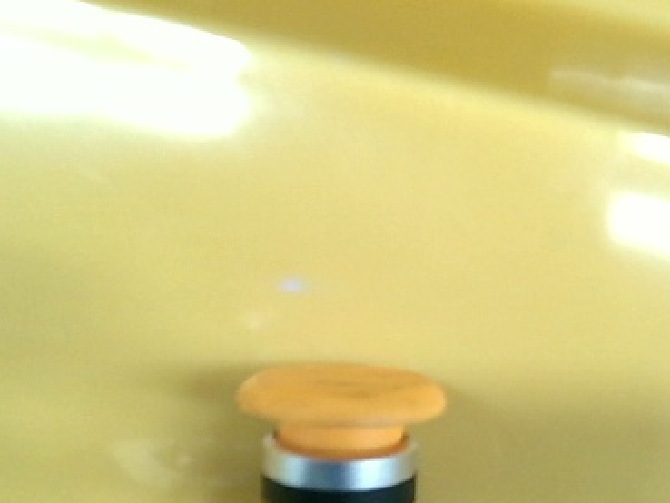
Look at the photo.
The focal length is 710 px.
What's your best estimate of how long the yellow-orange cap is? Answer: 4.0 cm.
